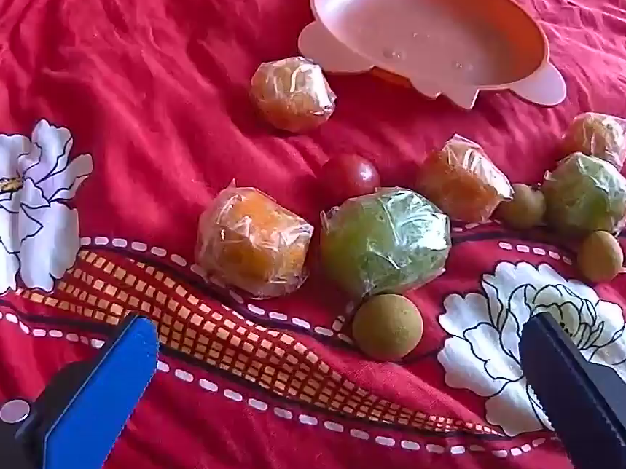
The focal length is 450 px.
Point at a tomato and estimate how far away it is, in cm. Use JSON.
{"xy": [350, 178], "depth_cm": 19.8}
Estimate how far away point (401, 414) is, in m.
0.15
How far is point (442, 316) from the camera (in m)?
0.18
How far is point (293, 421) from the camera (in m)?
0.15
